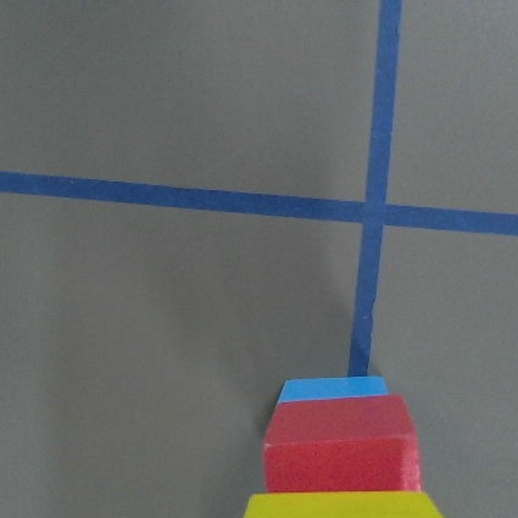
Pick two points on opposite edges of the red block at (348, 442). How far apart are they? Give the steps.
True size ≈ 5.1 cm
Opposite edges: (264, 444), (417, 442)
Size in pixels = √((417 - 264)² + (444 - 442)²) = 153 px
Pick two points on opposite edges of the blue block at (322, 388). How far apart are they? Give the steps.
True size ≈ 4.7 cm
Opposite edges: (282, 391), (384, 384)
Size in pixels = √((384 - 282)² + (391 - 384)²) = 102 px
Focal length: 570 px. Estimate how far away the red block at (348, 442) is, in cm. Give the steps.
Distance from the camera = focal length · true size / size in pixels = 570 · 5.1 / 153 = 19.0 cm
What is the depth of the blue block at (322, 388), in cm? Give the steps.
Distance from the camera = focal length · true size / size in pixels = 570 · 4.7 / 102 = 26.3 cm
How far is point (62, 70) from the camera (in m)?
0.270
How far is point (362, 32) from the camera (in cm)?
26.1
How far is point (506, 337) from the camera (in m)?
0.274
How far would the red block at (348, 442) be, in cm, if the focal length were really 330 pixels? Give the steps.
Distance from the camera = focal length · true size / size in pixels = 330 · 5.1 / 153 = 11.0 cm
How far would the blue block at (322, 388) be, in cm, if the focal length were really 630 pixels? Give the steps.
Distance from the camera = focal length · true size / size in pixels = 630 · 4.7 / 102 = 29.0 cm
